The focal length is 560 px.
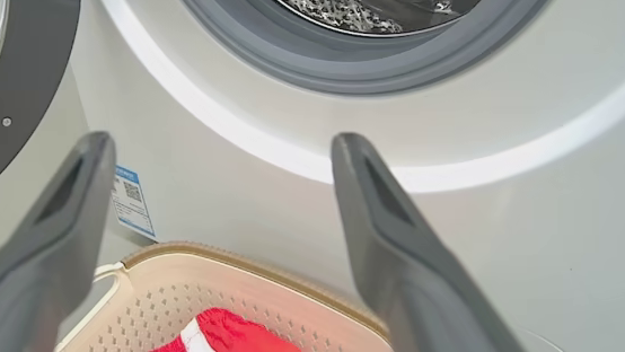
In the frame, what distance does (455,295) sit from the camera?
0.076 metres

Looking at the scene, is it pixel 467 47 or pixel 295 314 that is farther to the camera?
pixel 295 314

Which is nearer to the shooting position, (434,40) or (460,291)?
(460,291)

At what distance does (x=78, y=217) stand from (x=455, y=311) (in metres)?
0.051

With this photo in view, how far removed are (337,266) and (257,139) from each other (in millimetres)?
127

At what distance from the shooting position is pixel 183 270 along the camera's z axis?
19.26 inches

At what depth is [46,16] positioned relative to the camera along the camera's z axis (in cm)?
37.6

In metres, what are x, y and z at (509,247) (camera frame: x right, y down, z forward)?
(0.125, 0.045, 0.402)

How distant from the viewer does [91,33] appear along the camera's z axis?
1.529 ft

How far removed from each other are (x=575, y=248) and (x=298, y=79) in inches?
8.08

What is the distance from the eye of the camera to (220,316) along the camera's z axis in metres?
0.477

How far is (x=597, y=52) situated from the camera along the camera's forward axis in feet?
1.046

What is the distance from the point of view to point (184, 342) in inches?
18.70

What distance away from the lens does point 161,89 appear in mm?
465

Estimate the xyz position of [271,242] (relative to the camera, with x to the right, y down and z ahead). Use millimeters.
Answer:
(-39, 60, 519)

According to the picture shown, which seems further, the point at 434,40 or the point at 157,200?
the point at 157,200

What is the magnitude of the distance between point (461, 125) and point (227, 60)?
183 millimetres

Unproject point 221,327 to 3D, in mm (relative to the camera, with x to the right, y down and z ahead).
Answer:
(-75, 123, 466)

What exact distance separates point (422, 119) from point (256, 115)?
0.135 m

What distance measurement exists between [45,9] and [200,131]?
0.543ft

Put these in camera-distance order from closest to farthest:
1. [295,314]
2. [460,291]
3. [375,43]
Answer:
[460,291], [375,43], [295,314]

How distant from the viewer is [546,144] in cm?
35.6

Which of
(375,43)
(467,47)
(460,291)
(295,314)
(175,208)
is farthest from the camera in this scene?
(175,208)
